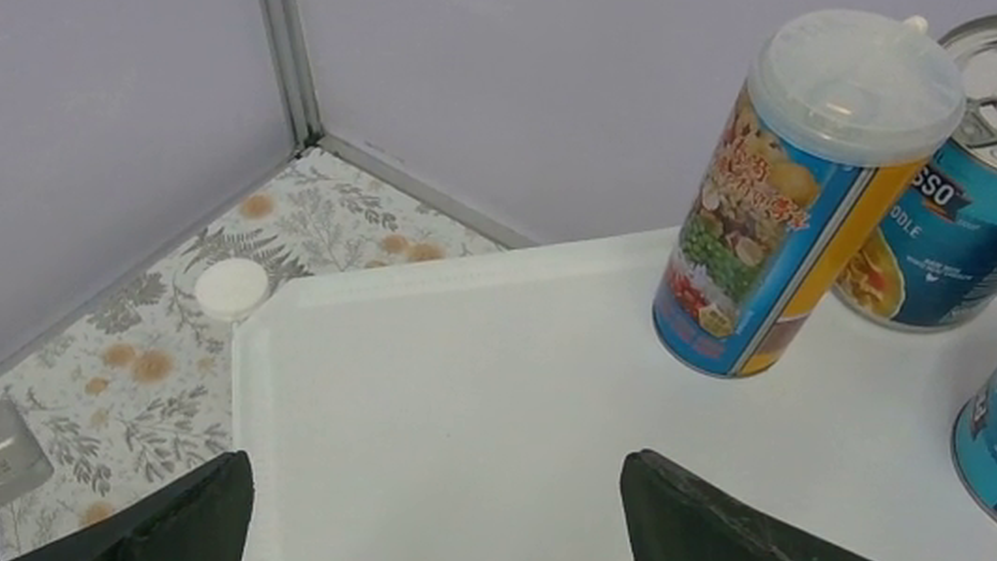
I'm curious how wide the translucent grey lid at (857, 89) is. 6.3 cm.
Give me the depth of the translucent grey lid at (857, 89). 22.6 cm.
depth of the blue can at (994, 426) 28.2 cm.
